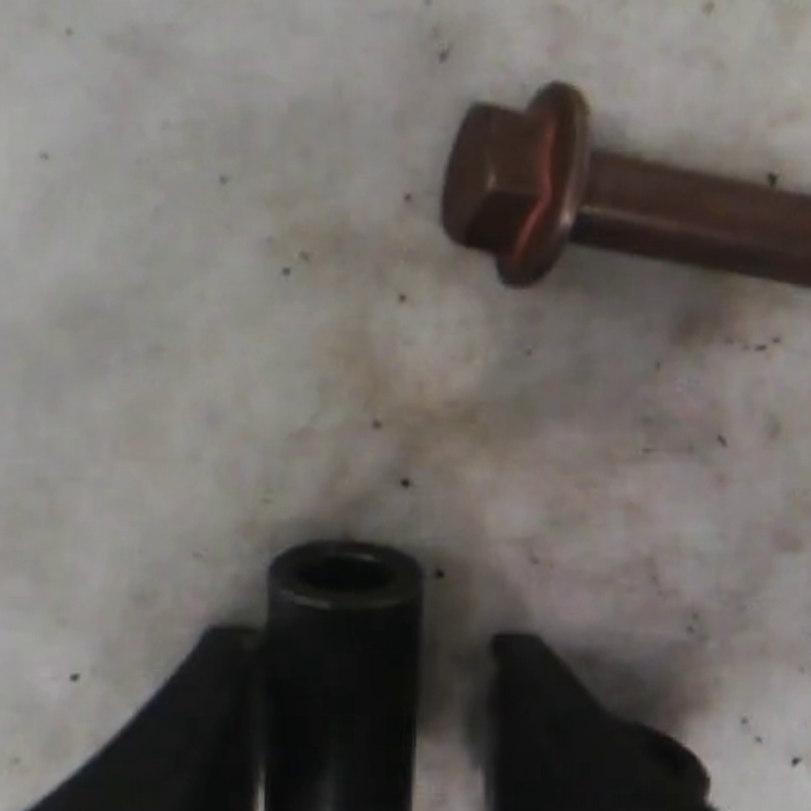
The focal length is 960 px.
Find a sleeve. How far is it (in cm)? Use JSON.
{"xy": [341, 703], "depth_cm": 10.1}
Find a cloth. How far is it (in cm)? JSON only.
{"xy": [26, 389], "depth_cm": 10.7}
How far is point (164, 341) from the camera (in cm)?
10.7
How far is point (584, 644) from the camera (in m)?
0.122
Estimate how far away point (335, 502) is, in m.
0.114
